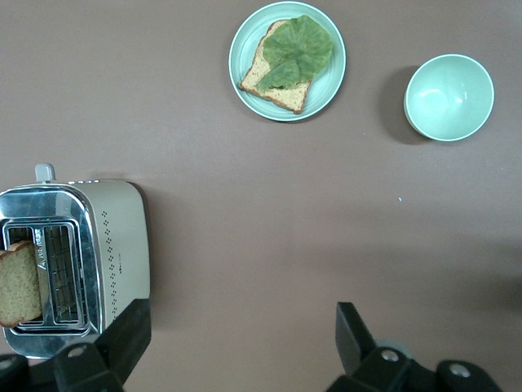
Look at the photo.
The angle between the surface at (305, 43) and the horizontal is 4 deg.
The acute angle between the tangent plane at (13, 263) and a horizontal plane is 76 deg.
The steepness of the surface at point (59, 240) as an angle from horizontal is 29 deg.
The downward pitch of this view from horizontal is 84 deg.
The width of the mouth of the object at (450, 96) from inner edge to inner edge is 125 mm.
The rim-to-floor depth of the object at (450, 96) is 39 mm.
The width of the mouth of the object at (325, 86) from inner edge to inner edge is 188 mm.
